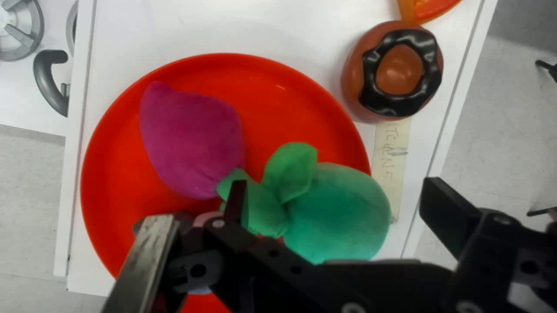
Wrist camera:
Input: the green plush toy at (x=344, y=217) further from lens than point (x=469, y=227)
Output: yep
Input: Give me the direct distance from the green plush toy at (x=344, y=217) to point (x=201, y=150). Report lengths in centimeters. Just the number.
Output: 8.5
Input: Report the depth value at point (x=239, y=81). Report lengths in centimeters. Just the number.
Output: 20.8
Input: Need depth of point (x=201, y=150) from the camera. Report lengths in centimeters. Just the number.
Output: 17.3
